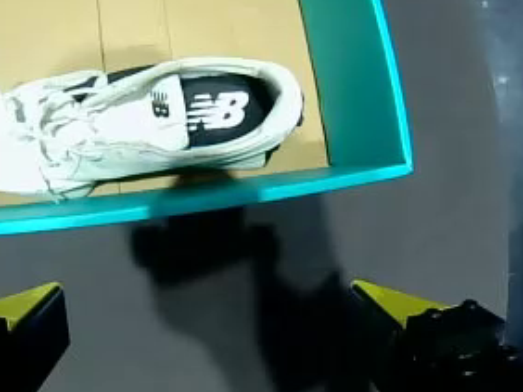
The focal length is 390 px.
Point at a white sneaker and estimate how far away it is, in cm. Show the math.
Position in the image: (63, 134)
Edge pixels: (127, 73), (138, 174)
Size in pixels = √((138 − 127)² + (174 − 73)²) = 102 px
True size ≈ 7.3 cm
Distance from the camera = focal length × true size ÷ size in pixels = 390 × 7.3 ÷ 102 = 27.9 cm
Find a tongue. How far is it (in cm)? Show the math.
Position in the image: (151, 119)
Edge pixels: (97, 123), (184, 112)
Size in pixels = √((184 − 97)² + (123 − 112)²) = 88 px
True size ≈ 6.4 cm
Distance from the camera = focal length × true size ÷ size in pixels = 390 × 6.4 ÷ 88 = 28.4 cm
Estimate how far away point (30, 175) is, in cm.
29.8
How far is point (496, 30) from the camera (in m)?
1.230
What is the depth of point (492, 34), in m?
1.227
